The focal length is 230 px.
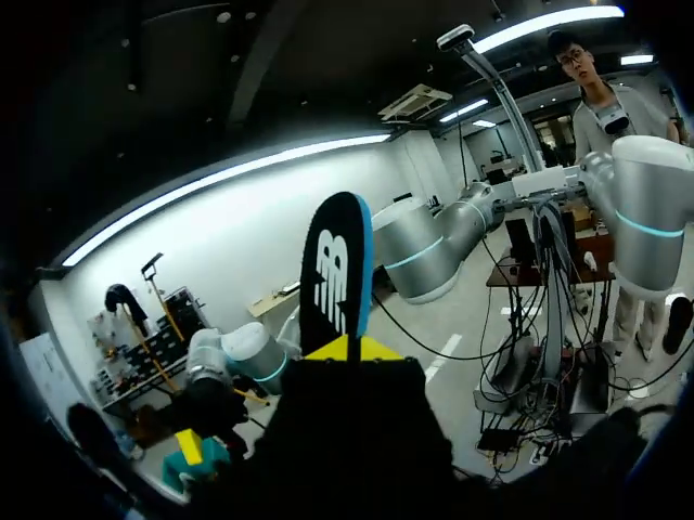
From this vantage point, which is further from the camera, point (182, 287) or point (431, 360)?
point (182, 287)

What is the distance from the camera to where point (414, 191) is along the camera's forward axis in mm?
4908

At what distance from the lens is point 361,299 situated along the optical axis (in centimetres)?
12.7

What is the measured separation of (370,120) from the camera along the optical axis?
3903mm

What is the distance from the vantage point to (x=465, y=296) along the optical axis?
2.301m

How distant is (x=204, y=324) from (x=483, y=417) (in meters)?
2.735

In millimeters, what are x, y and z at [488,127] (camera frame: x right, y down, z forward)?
(4223, -3959, 5306)

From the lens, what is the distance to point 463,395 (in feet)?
3.766

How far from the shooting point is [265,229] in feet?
10.207

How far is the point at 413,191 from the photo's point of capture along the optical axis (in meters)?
4.922

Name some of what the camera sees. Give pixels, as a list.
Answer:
- insole (337,272)

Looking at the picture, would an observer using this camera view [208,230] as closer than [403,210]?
No

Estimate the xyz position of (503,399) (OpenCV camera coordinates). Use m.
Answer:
(0.698, 0.662, 0.717)

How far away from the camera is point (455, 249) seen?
403mm

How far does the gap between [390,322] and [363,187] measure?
2.583 m

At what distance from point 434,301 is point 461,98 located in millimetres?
4186

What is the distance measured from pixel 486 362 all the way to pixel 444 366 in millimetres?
342
